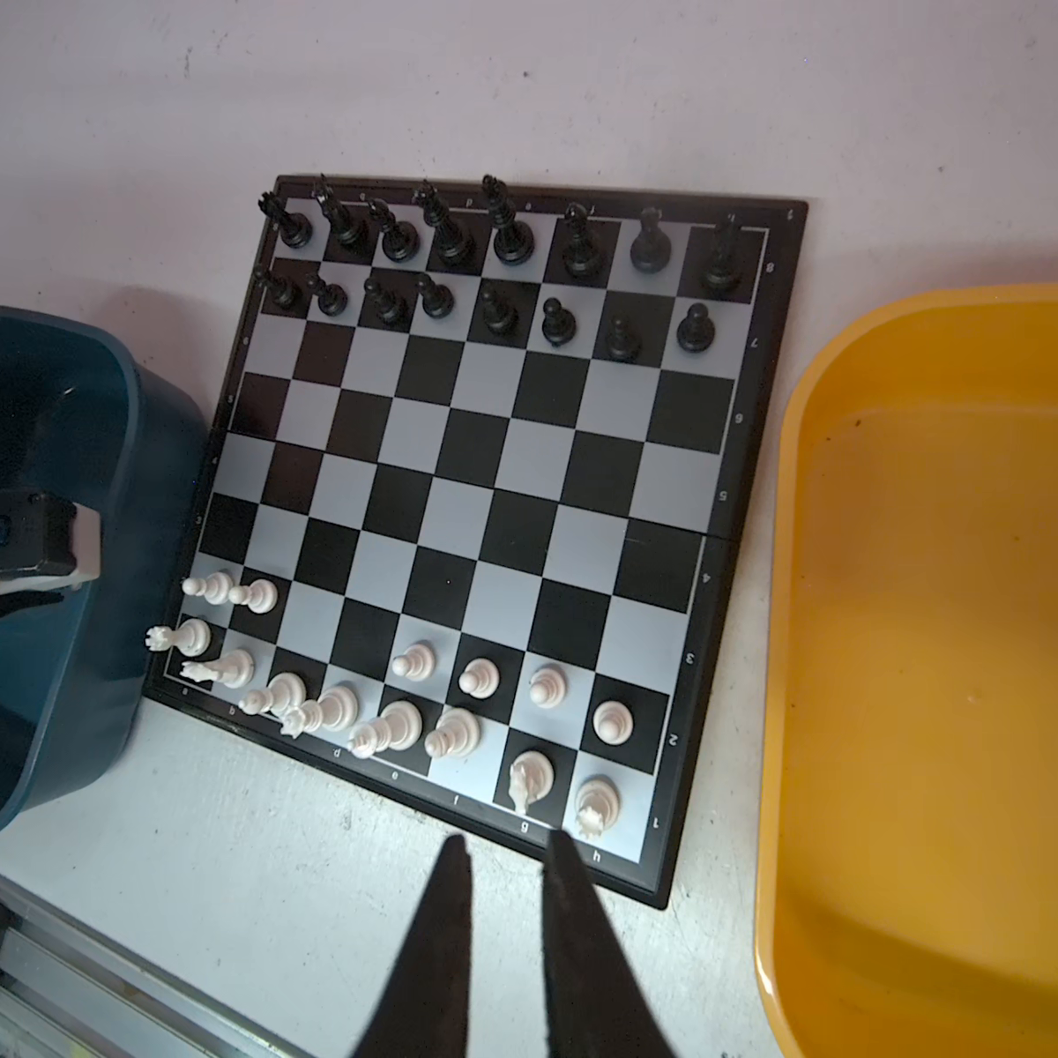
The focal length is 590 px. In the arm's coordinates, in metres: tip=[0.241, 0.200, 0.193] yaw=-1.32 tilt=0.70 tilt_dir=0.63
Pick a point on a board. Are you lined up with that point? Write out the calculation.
Board: pixel (480, 459)
Where the gripper would land if lowered straight down: (606, 725)
Error right in the image ~ -0.055 m
Error up in the image ~ 0.111 m
Image right, in the arm's axes = (cos(yaw), sin(yaw)) = (cos(-1.32), sin(-1.32)) = (0.248, -0.969)
Image up, in the arm's axes = (-sin(yaw), cos(yaw)) = (0.969, 0.248)
Move = error right * image right + error up * image up = -0.055 * (0.248, -0.969) + 0.111 * (0.969, 0.248) = (0.094, 0.081) m
Target = tip + move = (0.241, 0.200) + (0.094, 0.081) = (0.335, 0.281) m
Length of the move = sqrt(0.094**2 + 0.081**2) = 0.124 m
Lined up (within 0.02 m)? 0.124 >= 0.02, so no
